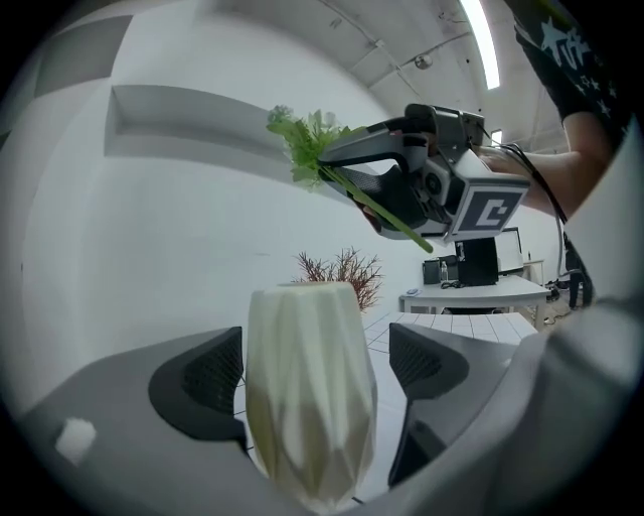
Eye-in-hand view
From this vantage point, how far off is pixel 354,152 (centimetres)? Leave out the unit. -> 12.8
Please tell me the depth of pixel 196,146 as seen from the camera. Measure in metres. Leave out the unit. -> 0.352
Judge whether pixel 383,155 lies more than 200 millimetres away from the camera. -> no
